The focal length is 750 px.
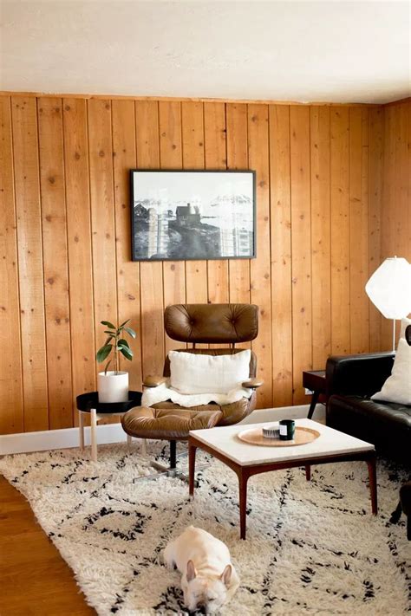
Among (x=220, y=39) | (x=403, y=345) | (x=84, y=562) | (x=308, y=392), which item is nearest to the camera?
(x=84, y=562)

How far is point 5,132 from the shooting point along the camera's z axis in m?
4.77

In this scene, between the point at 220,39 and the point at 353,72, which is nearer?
the point at 220,39

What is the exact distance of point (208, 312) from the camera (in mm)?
4930

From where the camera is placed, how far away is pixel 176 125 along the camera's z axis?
202 inches

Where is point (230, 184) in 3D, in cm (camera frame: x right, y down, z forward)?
(17, -87, 527)

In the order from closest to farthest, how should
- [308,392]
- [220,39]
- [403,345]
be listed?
1. [220,39]
2. [403,345]
3. [308,392]

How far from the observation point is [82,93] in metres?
4.86

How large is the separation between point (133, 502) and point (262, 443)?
0.82 m

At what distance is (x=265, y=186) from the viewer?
5.39 metres

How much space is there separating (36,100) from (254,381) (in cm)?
228

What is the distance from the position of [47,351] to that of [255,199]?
1803 mm

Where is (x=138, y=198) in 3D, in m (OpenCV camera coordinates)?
(-0.45, -0.74, 5.05)

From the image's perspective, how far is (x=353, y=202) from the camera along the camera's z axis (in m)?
5.63

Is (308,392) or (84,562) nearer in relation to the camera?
(84,562)

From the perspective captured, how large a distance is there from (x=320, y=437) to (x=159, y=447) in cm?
161

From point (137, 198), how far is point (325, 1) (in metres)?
2.19

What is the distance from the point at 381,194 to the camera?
569 cm

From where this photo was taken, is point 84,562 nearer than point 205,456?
Yes

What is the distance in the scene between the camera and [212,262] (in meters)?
5.28

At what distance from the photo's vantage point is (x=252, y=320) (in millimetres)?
4891

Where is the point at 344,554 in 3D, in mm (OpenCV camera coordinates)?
(587, 1043, 3146)

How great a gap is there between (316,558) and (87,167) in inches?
117
